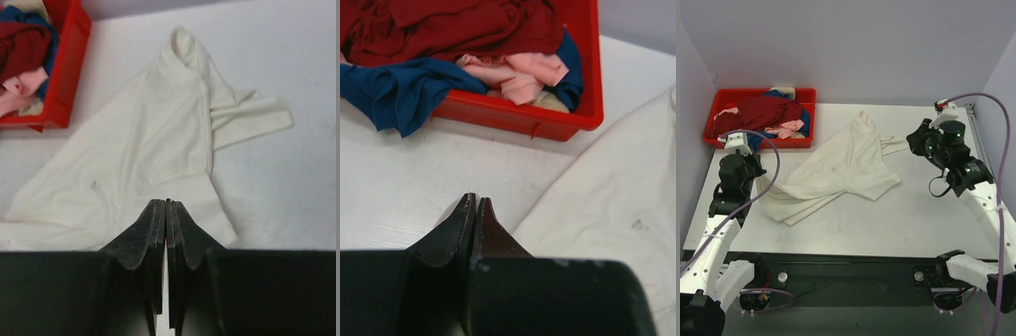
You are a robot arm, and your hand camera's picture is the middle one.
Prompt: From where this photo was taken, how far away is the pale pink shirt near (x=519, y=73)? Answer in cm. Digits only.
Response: 32.8

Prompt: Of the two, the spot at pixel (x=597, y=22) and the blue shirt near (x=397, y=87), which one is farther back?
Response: spot at pixel (x=597, y=22)

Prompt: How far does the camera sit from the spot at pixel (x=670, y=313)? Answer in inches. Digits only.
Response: 14.0

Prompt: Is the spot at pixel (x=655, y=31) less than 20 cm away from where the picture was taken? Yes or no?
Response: no

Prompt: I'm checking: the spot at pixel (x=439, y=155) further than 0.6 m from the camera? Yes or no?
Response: no

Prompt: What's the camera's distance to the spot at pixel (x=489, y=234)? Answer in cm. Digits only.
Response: 9.1

